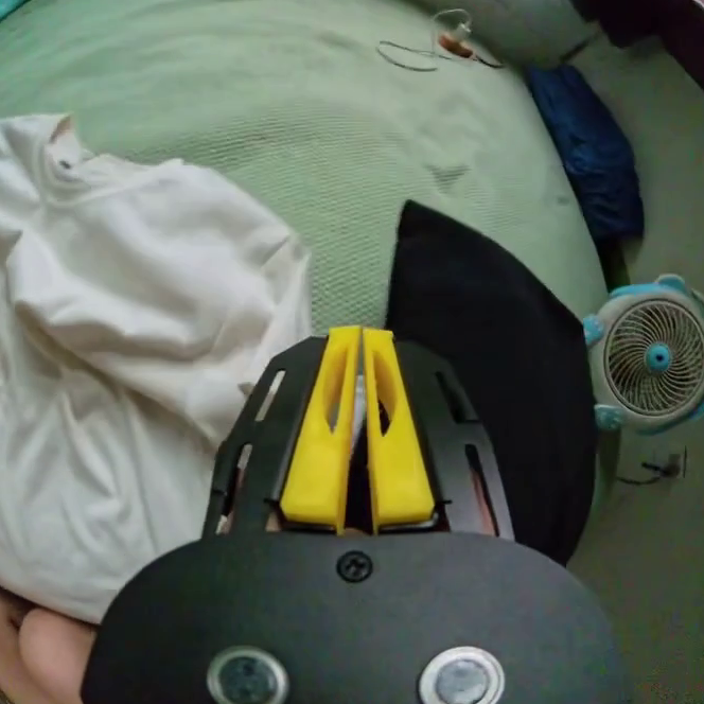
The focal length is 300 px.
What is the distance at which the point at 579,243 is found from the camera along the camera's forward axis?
1.985 feet

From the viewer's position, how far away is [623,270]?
659mm

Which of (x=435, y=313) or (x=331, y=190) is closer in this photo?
(x=435, y=313)

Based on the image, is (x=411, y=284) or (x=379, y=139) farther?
(x=379, y=139)

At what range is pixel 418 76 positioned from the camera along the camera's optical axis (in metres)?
0.452

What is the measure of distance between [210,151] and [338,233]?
178 millimetres

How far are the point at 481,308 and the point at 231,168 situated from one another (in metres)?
0.292

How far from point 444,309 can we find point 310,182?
225mm

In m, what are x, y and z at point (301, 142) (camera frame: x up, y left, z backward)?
(0.259, 0.065, -0.313)

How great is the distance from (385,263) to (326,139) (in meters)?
0.189

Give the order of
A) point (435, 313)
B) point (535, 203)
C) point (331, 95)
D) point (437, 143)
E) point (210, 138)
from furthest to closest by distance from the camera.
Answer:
point (535, 203) > point (437, 143) > point (331, 95) > point (210, 138) > point (435, 313)

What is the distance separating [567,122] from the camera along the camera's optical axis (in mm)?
643

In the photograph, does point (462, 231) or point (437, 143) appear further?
point (437, 143)

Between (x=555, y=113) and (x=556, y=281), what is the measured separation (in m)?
0.747

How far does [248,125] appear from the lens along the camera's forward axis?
28.7cm

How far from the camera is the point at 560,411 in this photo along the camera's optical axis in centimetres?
24.7

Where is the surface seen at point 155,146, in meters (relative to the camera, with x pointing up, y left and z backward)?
(0.221, 0.219, -0.238)

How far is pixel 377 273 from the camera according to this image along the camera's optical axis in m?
0.325

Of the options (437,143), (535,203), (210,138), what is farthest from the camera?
(535,203)

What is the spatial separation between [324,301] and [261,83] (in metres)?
0.339

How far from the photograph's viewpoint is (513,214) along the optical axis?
476mm

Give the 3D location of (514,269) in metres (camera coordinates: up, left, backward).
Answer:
(0.077, -0.154, -0.249)

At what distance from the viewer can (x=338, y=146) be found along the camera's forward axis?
334mm
